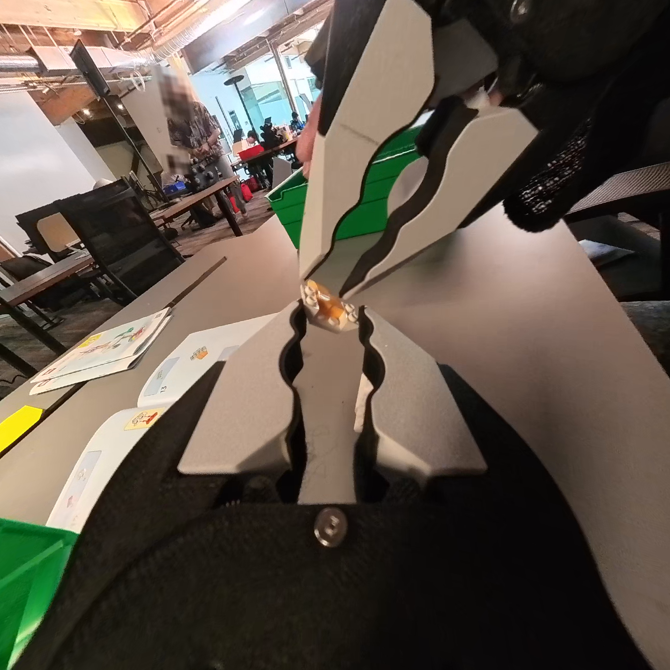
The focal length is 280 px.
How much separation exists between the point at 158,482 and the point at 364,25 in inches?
5.21

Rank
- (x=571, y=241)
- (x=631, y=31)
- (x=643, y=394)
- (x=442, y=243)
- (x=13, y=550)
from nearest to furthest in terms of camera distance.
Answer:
(x=631, y=31), (x=13, y=550), (x=643, y=394), (x=571, y=241), (x=442, y=243)

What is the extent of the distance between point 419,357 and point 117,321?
2.060ft

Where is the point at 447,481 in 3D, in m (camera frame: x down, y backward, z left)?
(0.032, -0.062, -0.025)

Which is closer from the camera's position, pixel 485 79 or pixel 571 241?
pixel 485 79

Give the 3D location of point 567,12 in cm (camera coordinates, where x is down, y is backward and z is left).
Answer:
(-9.2, -8.0, -6.6)

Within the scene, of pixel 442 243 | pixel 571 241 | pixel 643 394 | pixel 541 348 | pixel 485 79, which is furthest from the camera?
pixel 442 243

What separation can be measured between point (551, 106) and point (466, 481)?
126 millimetres

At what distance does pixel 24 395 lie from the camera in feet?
1.374

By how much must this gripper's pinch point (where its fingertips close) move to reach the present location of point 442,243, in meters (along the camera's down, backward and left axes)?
(-0.105, -0.216, -0.140)

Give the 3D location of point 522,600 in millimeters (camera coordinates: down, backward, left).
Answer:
(40, -42, -28)

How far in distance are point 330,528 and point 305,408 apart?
181 mm

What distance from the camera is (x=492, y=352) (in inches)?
8.42

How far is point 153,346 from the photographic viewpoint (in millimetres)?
408

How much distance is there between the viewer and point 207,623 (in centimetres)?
4.0

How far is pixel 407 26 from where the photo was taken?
0.271 feet

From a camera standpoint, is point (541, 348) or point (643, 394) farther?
point (541, 348)

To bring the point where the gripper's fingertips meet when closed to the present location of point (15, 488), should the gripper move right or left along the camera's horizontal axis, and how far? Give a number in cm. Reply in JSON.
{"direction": "left", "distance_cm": 30.3}

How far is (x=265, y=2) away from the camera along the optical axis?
15.036 ft

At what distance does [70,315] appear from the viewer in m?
3.518

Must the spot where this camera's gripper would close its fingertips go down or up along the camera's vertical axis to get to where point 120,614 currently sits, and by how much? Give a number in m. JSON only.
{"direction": "down", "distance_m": 0.055}

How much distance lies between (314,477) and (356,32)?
209mm

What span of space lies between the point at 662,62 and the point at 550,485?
0.538 feet

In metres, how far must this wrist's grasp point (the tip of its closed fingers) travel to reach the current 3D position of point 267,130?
4.839

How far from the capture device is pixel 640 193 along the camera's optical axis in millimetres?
359

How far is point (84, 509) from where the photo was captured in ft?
0.697
